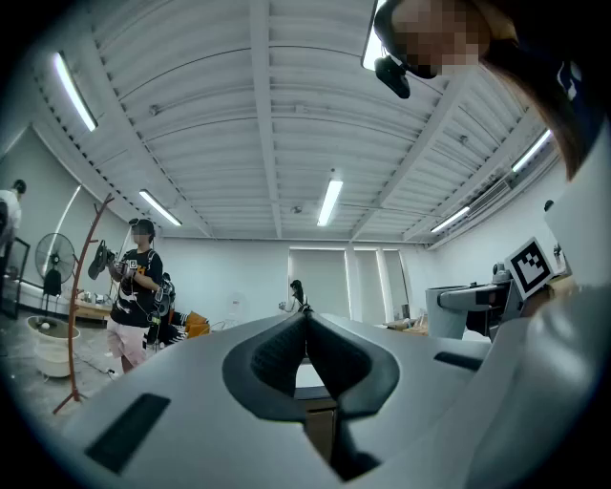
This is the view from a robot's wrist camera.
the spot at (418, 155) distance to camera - 1.65 metres
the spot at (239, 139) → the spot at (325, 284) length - 3.80 metres
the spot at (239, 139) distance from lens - 1.65 metres
